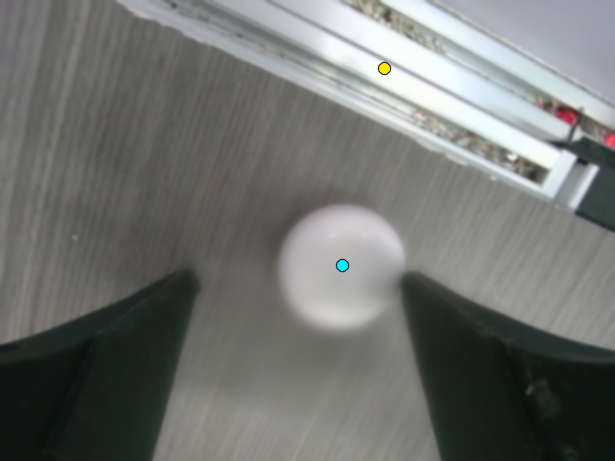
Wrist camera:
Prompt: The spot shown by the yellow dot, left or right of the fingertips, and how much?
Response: Right 36 mm

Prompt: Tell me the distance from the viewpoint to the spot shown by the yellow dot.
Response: Roughly 152 mm

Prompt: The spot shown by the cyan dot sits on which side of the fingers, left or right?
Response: Right

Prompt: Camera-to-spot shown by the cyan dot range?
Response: Roughly 143 mm

